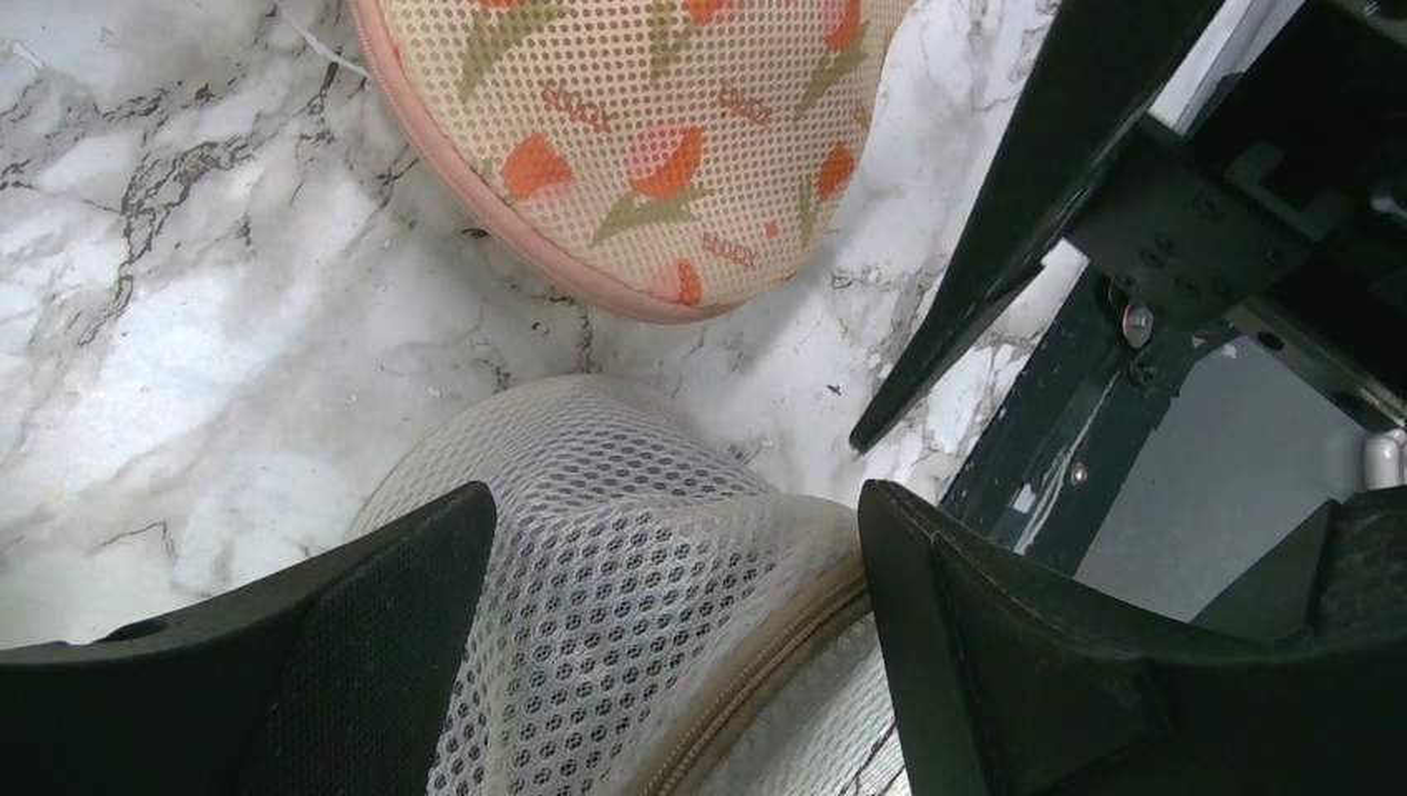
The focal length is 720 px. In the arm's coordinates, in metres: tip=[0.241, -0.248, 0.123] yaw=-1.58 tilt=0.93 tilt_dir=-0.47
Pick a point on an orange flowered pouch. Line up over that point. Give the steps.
Orange flowered pouch: pixel (637, 128)
Where the gripper would land: (614, 474)
Error right in the image ≈ 0.026 m
Error up in the image ≈ 0.097 m
Image right, in the arm's axes = (cos(yaw), sin(yaw)) = (cos(-1.58), sin(-1.58)) = (-0.009, -1.000)
Image up, in the arm's axes = (-sin(yaw), cos(yaw)) = (1.000, -0.009)
Move = error right × image right + error up × image up = 0.026 × (-0.009, -1.000) + 0.097 × (1.000, -0.009) = (0.097, -0.027) m
Goal = tip + move = (0.241, -0.248) + (0.097, -0.027) = (0.338, -0.275) m
Distance to move = √(0.097² + (-0.027)²) = 0.101 m
Already lined up (within 0.02 m)? 0.101 ≥ 0.02, so no
